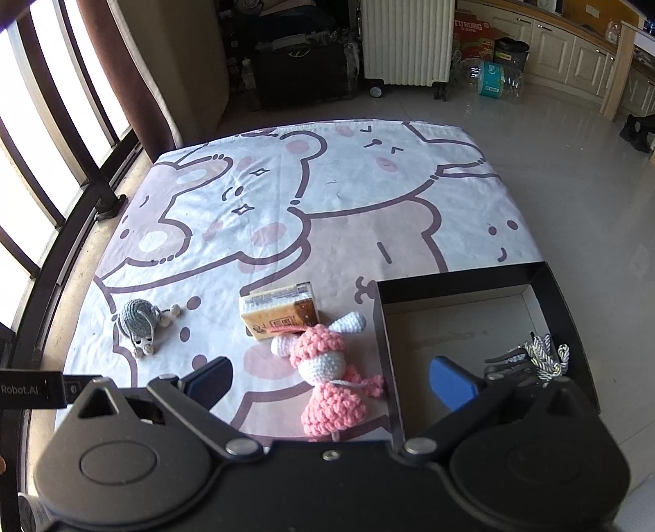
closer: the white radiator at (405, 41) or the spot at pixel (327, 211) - The spot at pixel (327, 211).
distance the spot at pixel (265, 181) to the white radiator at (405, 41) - 90.0 cm.
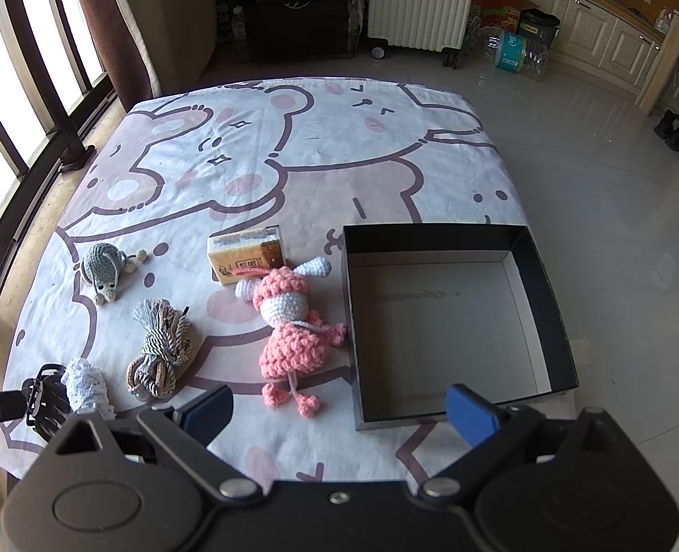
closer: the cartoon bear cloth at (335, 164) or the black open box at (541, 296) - The black open box.
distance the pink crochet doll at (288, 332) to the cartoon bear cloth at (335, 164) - 27.3 cm.
